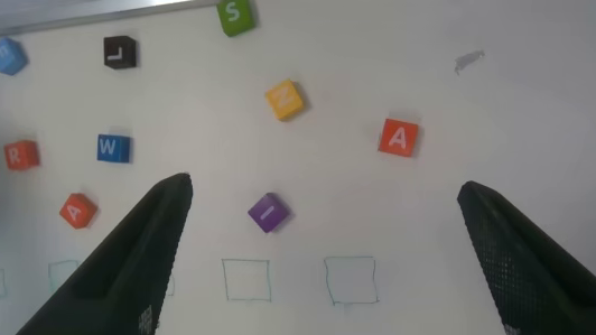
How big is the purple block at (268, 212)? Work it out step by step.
True size ≈ 3.2 cm
Edge pixels: (257, 223), (280, 202)
Apparent size = sqrt((280 - 257)^2 + (223 - 202)^2) = 31 px
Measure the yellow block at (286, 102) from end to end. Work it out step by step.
True size ≈ 3.1 cm
Edge pixels: (276, 86), (292, 113)
Apparent size = sqrt((292 - 276)^2 + (113 - 86)^2) = 31 px
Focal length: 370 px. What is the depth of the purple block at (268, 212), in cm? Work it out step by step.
Depth = focal length * true size / apparent size = 370 * 3.2 / 31 = 38.2 cm
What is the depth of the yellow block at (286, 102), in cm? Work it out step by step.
Depth = focal length * true size / apparent size = 370 * 3.1 / 31 = 37.0 cm
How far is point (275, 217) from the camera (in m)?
0.363
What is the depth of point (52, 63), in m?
0.423
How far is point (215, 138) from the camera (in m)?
0.387
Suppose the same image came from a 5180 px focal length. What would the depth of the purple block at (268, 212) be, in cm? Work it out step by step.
Depth = focal length * true size / apparent size = 5180 * 3.2 / 31 = 534.7 cm
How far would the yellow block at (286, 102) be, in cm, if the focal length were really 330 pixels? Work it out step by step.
Depth = focal length * true size / apparent size = 330 * 3.1 / 31 = 33.0 cm
